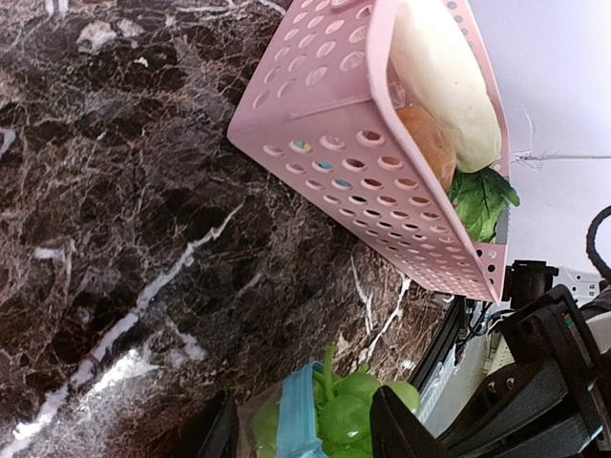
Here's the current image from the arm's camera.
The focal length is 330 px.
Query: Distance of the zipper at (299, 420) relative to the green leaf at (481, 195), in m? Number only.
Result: 0.277
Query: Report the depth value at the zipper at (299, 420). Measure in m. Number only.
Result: 0.101
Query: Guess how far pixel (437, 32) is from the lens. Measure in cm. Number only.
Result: 18.5
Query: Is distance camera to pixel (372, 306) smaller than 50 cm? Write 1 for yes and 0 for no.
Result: 1
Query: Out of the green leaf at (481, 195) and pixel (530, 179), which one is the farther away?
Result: pixel (530, 179)
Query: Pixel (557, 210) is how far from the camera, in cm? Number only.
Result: 55.1
